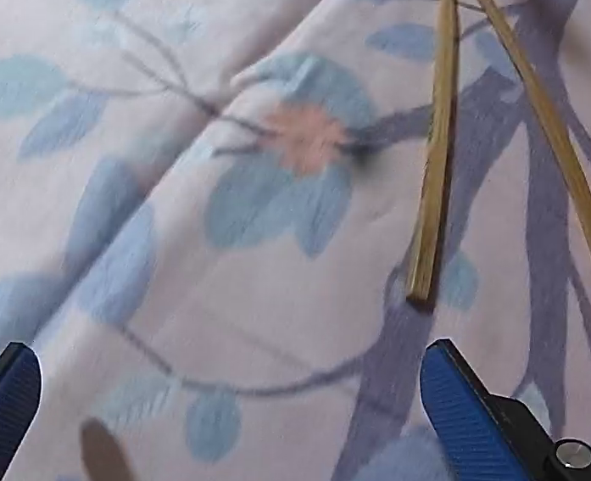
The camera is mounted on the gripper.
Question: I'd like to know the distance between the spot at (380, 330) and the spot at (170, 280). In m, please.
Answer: 0.061

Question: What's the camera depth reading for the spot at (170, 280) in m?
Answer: 0.145

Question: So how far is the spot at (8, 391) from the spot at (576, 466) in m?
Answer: 0.109

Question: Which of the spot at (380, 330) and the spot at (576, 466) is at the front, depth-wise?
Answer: spot at (576, 466)

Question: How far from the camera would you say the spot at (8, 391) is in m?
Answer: 0.094

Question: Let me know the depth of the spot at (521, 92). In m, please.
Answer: 0.187

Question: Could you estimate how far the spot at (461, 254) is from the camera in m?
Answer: 0.160

